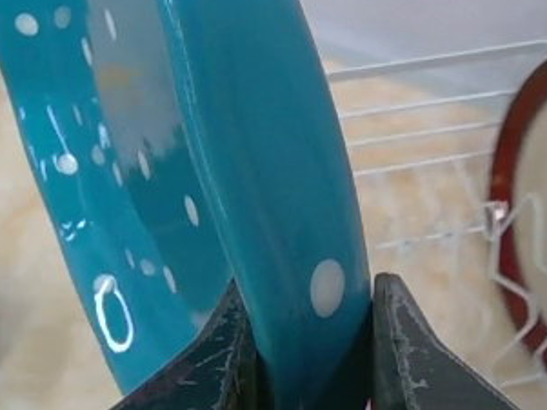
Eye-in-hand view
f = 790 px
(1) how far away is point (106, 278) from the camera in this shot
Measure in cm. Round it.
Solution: 26 cm
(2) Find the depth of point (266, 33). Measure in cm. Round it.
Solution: 10 cm
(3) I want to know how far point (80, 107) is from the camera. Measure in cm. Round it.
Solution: 25 cm
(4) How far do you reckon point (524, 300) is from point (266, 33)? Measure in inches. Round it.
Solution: 17 in
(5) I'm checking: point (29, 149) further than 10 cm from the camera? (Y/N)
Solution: Y
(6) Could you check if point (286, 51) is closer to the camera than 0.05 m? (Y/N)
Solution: N
